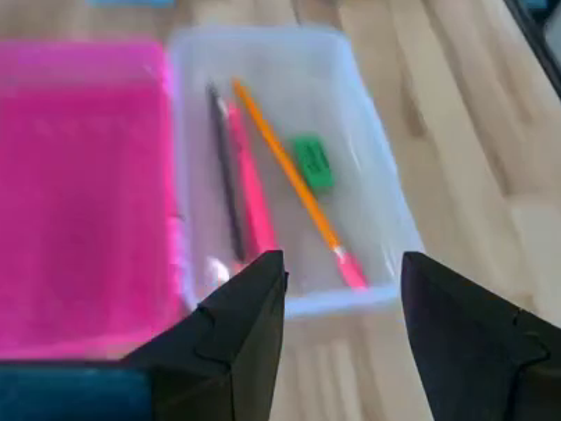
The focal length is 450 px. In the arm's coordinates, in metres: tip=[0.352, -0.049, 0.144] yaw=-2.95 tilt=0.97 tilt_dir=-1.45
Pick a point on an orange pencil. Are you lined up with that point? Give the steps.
Orange pencil: pixel (285, 170)
Spot straight below the gripper: (296, 404)
Error right in the picture ≈ -0.012 m
Error up in the picture ≈ 0.142 m
Picture right, in the arm's axes = (cos(yaw), sin(yaw)) = (cos(-2.95), sin(-2.95)) = (-0.982, -0.190)
Picture up, in the arm's axes = (-sin(yaw), cos(yaw)) = (0.190, -0.982)
Move = error right × picture right + error up × picture up = -0.012 × (-0.982, -0.190) + 0.142 × (0.190, -0.982) = (0.039, -0.137) m
Target = tip + move = (0.352, -0.049) + (0.039, -0.137) = (0.391, -0.186) m
Distance to move = √(0.039² + (-0.137)²) = 0.142 m
Lined up (within 0.02 m)? 0.142 ≥ 0.02, so no
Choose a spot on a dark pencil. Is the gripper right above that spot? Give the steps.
Dark pencil: pixel (227, 170)
Spot straight below the gripper: (296, 404)
Error right in the picture ≈ -0.052 m
Error up in the picture ≈ 0.141 m
Picture right, in the arm's axes = (cos(yaw), sin(yaw)) = (cos(-2.95), sin(-2.95)) = (-0.982, -0.190)
Picture up, in the arm's axes = (-sin(yaw), cos(yaw)) = (0.190, -0.982)
Move = error right × picture right + error up × picture up = -0.052 × (-0.982, -0.190) + 0.141 × (0.190, -0.982) = (0.078, -0.129) m
Target = tip + move = (0.352, -0.049) + (0.078, -0.129) = (0.430, -0.178) m
Distance to move = √(0.078² + (-0.129)²) = 0.151 m
Lined up (within 0.02 m)? 0.151 ≥ 0.02, so no
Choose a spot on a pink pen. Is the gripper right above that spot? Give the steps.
Pink pen: pixel (252, 199)
Spot straight below the gripper: (296, 404)
Error right in the picture ≈ -0.032 m
Error up in the picture ≈ 0.116 m
Picture right, in the arm's axes = (cos(yaw), sin(yaw)) = (cos(-2.95), sin(-2.95)) = (-0.982, -0.190)
Picture up, in the arm's axes = (-sin(yaw), cos(yaw)) = (0.190, -0.982)
Move = error right × picture right + error up × picture up = -0.032 × (-0.982, -0.190) + 0.116 × (0.190, -0.982) = (0.053, -0.108) m
Target = tip + move = (0.352, -0.049) + (0.053, -0.108) = (0.405, -0.157) m
Distance to move = √(0.053² + (-0.108)²) = 0.120 m
Lined up (within 0.02 m)? 0.120 ≥ 0.02, so no
